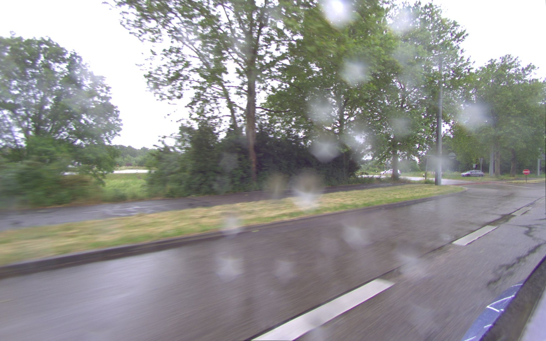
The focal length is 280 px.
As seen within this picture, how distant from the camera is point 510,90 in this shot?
37035mm

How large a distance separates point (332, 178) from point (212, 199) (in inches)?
537

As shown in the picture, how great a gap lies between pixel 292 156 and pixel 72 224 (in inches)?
625

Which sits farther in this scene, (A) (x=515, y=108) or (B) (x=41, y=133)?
(A) (x=515, y=108)

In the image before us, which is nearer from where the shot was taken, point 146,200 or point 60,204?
point 60,204

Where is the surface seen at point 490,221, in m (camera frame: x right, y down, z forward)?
(6.30, 1.49, 8.03)

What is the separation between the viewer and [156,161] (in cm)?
1707

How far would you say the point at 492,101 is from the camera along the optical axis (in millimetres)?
38362

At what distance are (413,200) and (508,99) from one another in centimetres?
3773

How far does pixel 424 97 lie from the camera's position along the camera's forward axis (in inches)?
1048

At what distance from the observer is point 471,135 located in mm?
42721

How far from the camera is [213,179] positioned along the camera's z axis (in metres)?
14.7

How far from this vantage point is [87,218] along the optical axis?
7.60 m

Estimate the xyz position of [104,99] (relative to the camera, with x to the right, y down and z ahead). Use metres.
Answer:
(-24.37, -9.59, 41.65)

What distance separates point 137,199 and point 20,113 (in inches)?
1632

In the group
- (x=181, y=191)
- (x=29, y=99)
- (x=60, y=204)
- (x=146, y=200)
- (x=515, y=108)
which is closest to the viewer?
(x=60, y=204)

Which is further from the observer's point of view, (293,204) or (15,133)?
(15,133)

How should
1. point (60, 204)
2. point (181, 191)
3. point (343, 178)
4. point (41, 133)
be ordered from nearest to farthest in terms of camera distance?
point (60, 204) < point (181, 191) < point (343, 178) < point (41, 133)

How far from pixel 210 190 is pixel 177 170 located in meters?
2.54

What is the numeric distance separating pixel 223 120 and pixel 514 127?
37936 mm

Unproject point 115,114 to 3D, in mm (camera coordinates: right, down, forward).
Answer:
(-23362, -7750, 42846)

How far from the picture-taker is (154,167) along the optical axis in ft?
67.5

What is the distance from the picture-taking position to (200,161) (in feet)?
47.9
